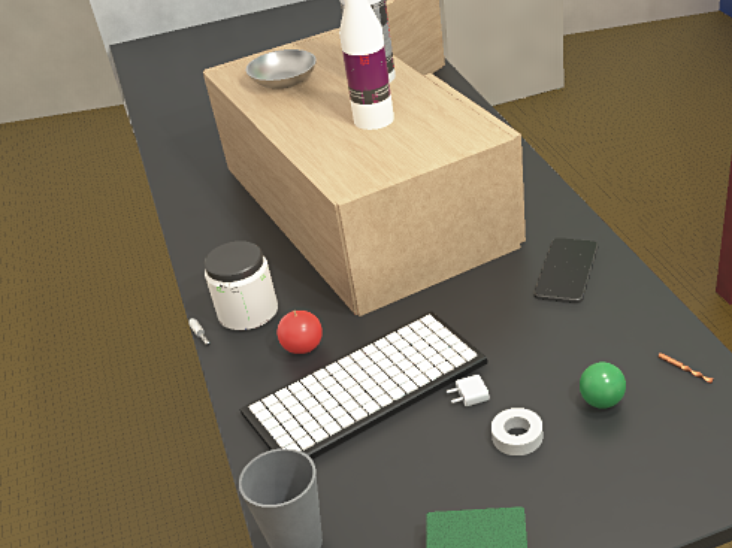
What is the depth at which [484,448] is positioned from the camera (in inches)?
45.13

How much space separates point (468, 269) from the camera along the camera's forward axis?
1.439 metres

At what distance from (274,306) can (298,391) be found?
0.188 meters

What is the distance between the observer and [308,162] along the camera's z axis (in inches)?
54.41

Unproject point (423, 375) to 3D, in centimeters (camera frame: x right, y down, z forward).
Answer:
(7.4, 13.1, 124.2)

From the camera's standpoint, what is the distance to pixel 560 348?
1.271 metres

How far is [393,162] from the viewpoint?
135.1cm

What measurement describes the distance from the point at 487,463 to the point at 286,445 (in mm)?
247

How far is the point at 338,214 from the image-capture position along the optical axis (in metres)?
1.291

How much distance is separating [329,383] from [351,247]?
0.191 m

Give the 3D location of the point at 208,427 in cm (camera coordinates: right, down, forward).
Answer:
(-42.0, 41.1, 259.2)

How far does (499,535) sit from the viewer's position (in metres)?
1.000

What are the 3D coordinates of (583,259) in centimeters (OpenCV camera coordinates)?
(32.0, -2.3, 140.9)

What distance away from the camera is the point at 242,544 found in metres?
2.256

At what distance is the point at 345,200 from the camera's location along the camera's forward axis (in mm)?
1285
